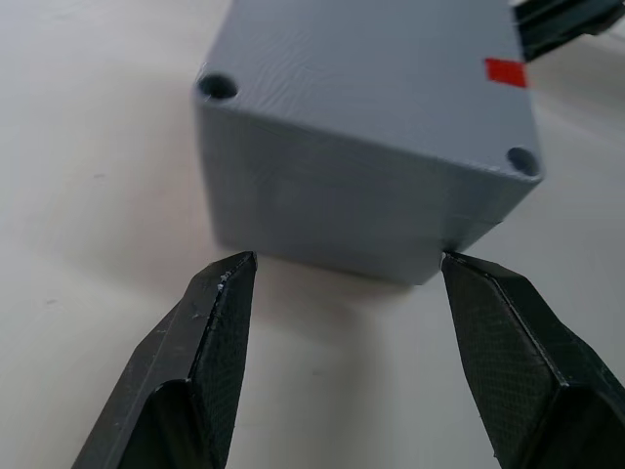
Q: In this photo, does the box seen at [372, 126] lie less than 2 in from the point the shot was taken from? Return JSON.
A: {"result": false}
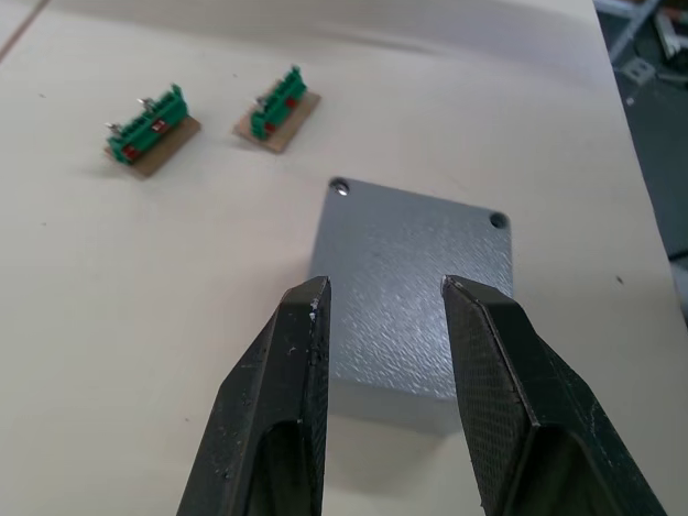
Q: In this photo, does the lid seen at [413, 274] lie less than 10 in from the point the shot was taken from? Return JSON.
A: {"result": true}
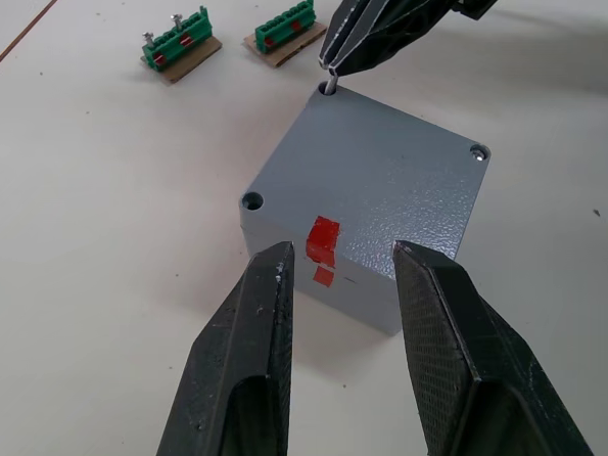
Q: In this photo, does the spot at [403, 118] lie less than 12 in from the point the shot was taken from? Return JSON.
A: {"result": true}
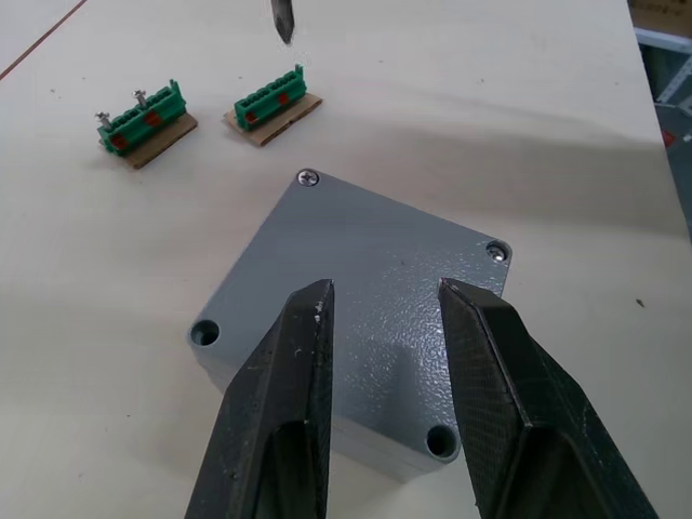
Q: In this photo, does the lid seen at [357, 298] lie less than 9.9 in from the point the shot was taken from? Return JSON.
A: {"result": true}
